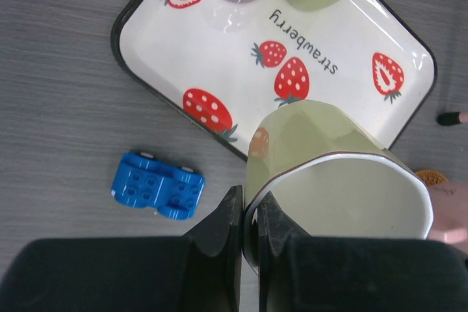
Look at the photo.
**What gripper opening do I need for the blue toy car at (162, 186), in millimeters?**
48 mm.

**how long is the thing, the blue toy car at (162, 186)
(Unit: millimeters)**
93 mm.

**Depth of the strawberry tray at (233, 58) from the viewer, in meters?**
0.335 m.

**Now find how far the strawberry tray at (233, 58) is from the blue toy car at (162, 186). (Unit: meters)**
0.171 m.

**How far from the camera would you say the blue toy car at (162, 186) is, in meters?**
0.303 m.

